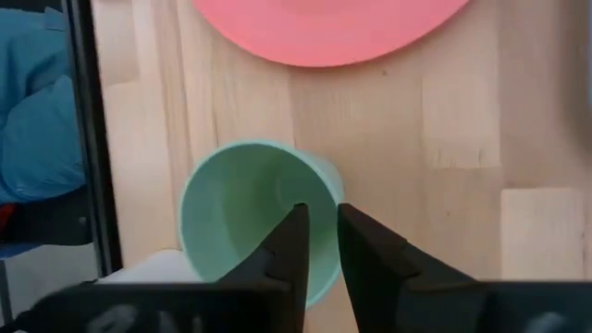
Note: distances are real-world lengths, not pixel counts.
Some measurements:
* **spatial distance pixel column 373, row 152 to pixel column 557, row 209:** 117 mm.
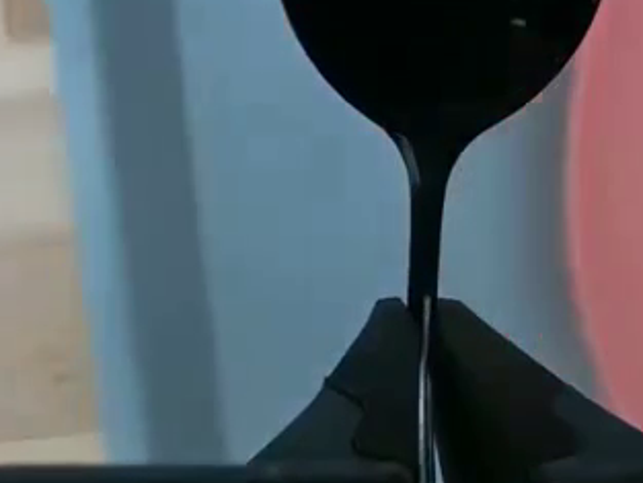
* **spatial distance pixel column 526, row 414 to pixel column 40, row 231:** 134 mm.
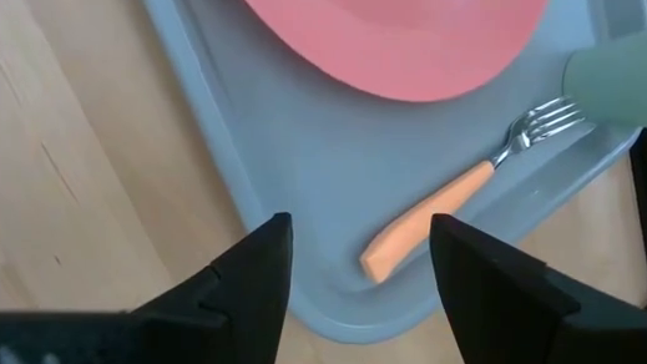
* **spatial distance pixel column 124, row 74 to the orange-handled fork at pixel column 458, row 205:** 191 mm.
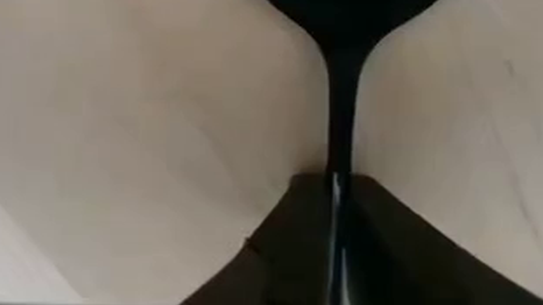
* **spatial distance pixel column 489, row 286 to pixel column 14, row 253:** 100 mm.
